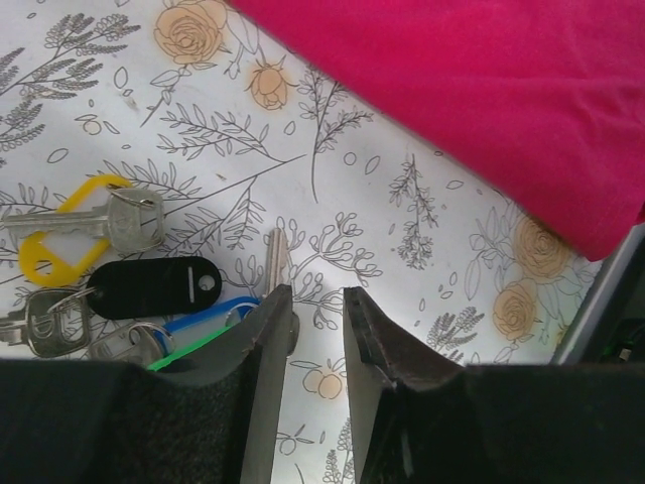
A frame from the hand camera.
Operator: If this photo were flipped horizontally, which side would the black key at column 146, row 287 be on, left or right?
Robot: right
Operator: Would nudging the camera leftward bring the red cloth at column 527, row 88 closer to the middle of the view?
Robot: no
